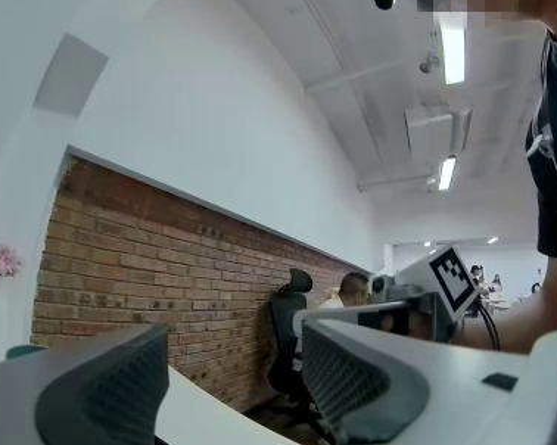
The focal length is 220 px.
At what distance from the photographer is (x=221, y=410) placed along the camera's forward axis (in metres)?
0.414

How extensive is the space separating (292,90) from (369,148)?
1605 millimetres

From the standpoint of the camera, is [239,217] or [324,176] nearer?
[239,217]

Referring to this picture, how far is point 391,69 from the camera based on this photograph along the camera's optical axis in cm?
191.1

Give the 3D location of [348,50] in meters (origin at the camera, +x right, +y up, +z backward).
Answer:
(0.694, 1.547, -1.741)

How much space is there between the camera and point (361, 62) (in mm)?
1849

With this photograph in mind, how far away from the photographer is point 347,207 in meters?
2.885

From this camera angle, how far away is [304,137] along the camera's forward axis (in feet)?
6.198

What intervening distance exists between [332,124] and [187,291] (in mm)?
2436

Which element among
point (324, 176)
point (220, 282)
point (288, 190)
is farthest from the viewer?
point (324, 176)

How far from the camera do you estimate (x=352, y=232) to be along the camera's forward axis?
3.065 metres

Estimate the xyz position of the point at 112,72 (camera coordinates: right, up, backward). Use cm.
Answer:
(-55.1, 52.9, -54.8)

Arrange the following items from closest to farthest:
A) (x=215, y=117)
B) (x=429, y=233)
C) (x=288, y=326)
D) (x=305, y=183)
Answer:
(x=215, y=117) → (x=288, y=326) → (x=305, y=183) → (x=429, y=233)

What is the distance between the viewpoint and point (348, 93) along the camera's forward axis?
209.1 cm

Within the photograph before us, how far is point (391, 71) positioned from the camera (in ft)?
6.333

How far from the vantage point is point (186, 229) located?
37.87 inches

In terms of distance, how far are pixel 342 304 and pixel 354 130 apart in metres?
2.164

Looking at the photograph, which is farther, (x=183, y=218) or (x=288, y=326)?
(x=288, y=326)

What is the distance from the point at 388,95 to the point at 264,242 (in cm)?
215.2

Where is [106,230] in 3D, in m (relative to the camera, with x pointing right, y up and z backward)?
(-0.611, -0.031, -0.653)

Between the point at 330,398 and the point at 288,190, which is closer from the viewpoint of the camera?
the point at 330,398

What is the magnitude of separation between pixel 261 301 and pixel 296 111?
5.082 ft

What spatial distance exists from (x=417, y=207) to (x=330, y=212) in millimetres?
2855
